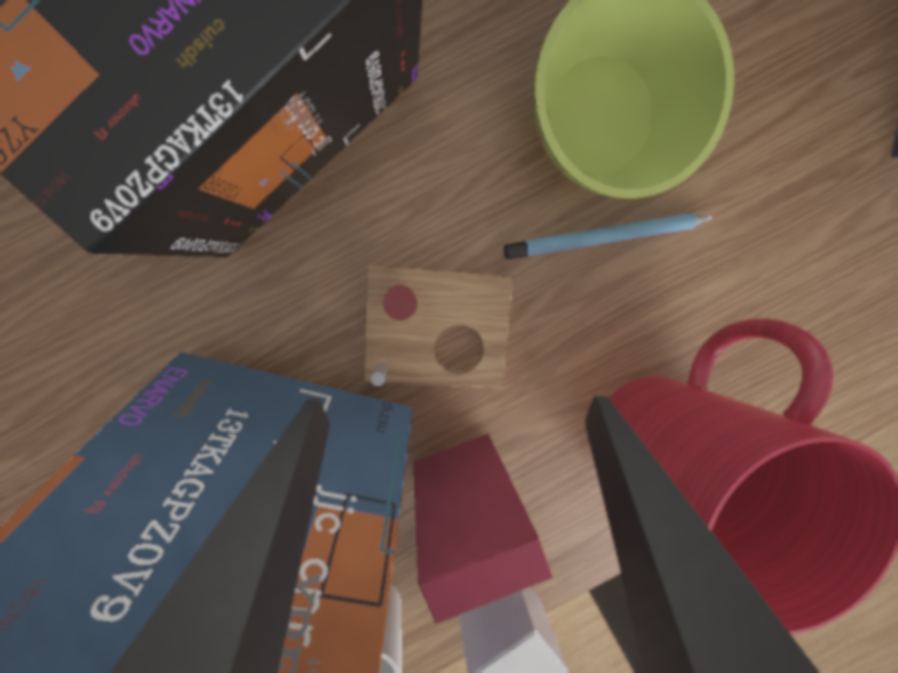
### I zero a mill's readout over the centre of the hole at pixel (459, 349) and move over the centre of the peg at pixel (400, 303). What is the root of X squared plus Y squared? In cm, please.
about 4.2 centimetres

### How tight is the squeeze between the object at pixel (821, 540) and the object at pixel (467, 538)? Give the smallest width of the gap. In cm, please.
about 5.6 centimetres

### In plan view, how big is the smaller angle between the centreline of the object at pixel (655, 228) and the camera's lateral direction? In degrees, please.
about 9 deg

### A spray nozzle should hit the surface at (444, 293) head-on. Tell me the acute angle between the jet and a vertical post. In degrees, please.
about 0 deg

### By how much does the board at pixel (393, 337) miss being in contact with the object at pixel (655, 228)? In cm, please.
about 0.9 centimetres

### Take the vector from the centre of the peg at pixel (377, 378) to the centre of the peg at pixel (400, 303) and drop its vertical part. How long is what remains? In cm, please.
about 3.9 centimetres

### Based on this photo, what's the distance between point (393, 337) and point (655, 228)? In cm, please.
about 15.8 centimetres

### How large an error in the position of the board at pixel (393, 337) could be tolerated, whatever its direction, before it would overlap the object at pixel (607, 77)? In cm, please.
about 5.5 centimetres

